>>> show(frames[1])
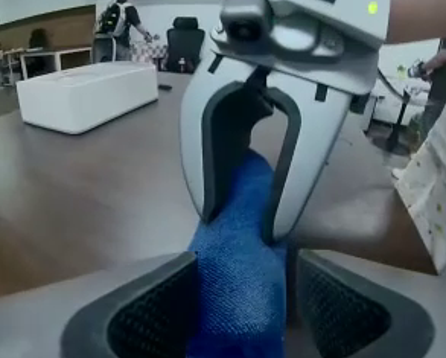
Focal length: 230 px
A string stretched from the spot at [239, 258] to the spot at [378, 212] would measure 19.1cm.
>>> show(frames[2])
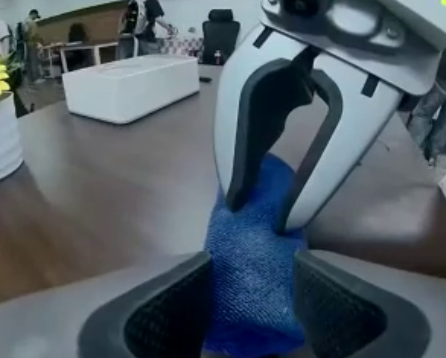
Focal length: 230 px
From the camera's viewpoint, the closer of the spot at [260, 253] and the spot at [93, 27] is the spot at [260, 253].
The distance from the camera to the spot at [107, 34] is 332.1cm.
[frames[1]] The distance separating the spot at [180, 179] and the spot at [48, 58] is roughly 446.5cm.
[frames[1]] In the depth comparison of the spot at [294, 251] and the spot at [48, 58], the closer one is the spot at [294, 251].
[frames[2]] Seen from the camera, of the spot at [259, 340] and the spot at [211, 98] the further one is the spot at [211, 98].
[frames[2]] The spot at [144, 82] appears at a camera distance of 39.4cm.
